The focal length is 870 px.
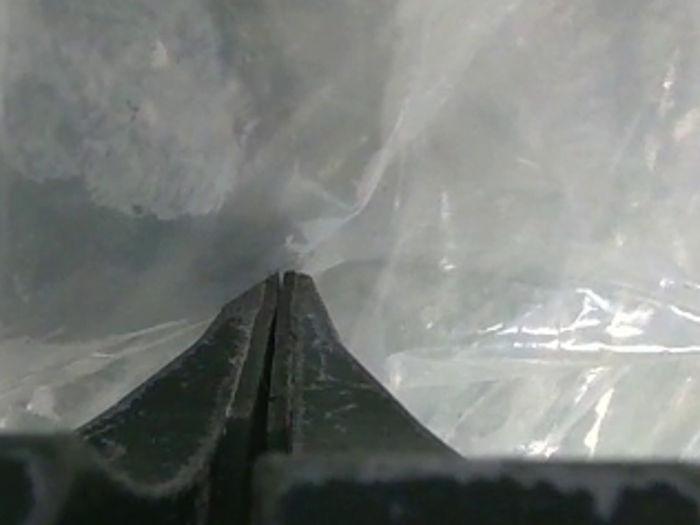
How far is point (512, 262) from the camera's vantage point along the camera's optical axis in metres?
0.188

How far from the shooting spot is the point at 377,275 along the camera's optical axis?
0.553ft

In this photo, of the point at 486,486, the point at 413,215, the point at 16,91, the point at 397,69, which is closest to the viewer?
the point at 486,486

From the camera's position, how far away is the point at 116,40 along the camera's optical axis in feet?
0.373

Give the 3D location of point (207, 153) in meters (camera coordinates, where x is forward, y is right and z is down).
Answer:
(0.132, -0.022, -0.017)

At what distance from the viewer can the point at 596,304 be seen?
215 millimetres

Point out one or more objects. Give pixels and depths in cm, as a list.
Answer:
- bag (165,47): 11.8 cm

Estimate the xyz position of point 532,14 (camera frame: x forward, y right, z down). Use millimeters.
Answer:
(151, 32, -44)

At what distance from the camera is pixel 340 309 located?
169mm

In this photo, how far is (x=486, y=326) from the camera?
0.196m

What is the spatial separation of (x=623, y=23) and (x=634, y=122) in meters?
0.026

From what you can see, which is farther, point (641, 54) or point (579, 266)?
point (579, 266)

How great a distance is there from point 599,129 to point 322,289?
6.7 cm

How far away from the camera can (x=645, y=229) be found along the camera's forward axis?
0.208 metres

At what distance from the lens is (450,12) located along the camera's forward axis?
14.1 cm

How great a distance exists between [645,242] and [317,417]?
0.147 meters

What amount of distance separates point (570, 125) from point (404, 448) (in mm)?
111

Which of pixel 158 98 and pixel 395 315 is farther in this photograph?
pixel 395 315
